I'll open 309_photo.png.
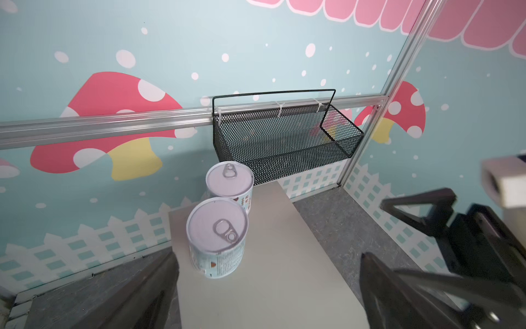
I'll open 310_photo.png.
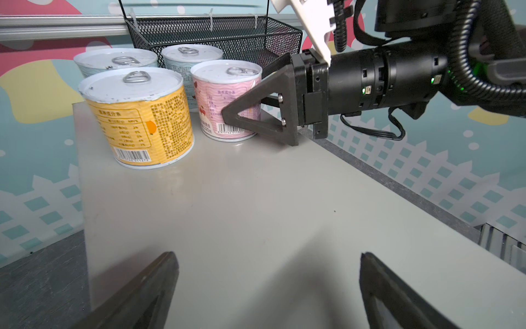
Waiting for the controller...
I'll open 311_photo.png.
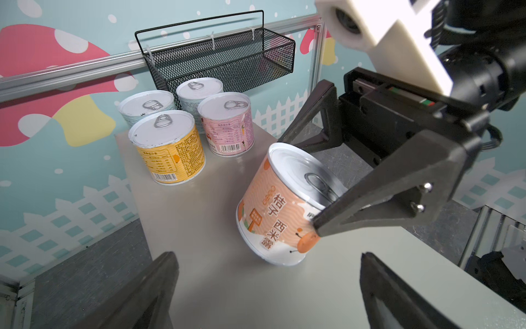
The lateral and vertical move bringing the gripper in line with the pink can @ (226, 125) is 2 in to the left and 1 in up.
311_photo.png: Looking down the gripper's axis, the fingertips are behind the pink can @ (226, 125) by 7 in.
